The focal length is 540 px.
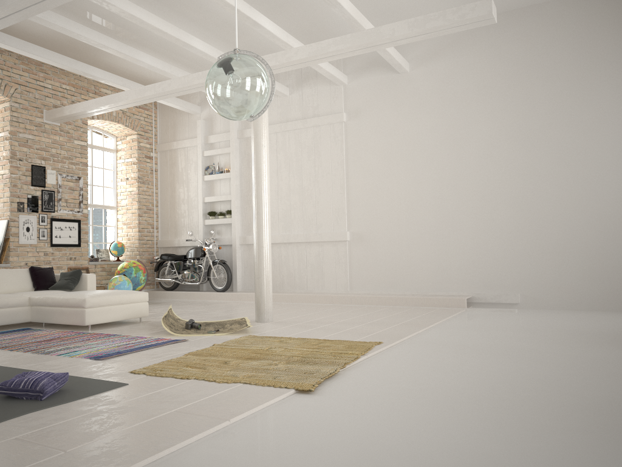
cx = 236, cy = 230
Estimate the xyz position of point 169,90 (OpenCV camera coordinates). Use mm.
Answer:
(-1049, -2181, 8457)

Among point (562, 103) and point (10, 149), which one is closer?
point (562, 103)

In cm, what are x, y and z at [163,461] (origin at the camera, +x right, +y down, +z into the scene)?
(-32, 101, 237)

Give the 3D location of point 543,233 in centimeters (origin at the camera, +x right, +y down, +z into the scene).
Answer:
(476, 4, 840)

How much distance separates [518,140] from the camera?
28.3ft

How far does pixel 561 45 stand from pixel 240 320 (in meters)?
6.51

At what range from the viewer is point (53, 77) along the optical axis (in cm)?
1028

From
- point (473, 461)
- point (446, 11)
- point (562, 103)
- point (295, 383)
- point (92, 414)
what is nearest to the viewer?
point (473, 461)

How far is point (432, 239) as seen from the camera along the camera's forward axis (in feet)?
30.5

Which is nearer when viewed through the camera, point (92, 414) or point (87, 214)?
point (92, 414)

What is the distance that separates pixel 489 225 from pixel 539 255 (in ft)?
2.81

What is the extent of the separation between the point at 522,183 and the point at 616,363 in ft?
16.2

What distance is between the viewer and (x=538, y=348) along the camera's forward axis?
501 centimetres

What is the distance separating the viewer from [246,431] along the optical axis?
109 inches

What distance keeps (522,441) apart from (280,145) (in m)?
8.86

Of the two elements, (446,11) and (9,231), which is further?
(9,231)

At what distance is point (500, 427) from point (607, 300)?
6.61 metres

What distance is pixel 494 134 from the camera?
28.9 ft

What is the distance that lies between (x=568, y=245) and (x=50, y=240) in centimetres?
868

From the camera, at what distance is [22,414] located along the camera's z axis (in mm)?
3058

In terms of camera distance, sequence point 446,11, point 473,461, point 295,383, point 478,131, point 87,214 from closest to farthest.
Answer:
point 473,461 → point 295,383 → point 446,11 → point 478,131 → point 87,214

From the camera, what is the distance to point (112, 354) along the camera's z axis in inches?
196

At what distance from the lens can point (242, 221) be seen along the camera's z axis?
37.4 ft
